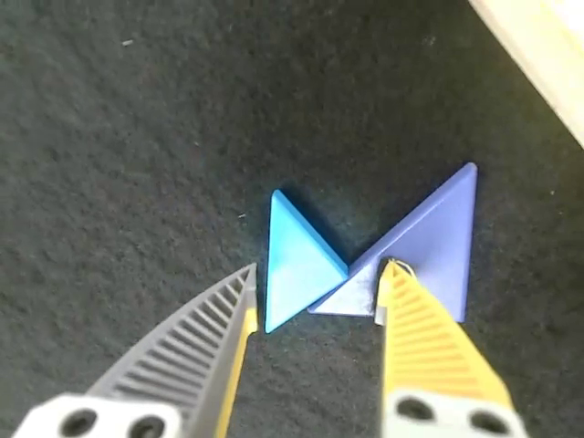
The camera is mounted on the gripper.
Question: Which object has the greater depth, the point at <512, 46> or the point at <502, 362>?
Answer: The point at <502, 362>.

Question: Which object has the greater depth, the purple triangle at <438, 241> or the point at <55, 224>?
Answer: The point at <55, 224>.

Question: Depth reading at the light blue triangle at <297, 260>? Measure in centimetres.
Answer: 12.0 cm.

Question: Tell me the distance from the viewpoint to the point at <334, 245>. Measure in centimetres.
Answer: 12.3 cm.

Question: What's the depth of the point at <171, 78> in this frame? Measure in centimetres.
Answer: 11.6 cm.

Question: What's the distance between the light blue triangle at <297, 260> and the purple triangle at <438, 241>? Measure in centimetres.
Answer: 3.9 cm.

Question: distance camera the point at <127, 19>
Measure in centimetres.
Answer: 11.2 cm.

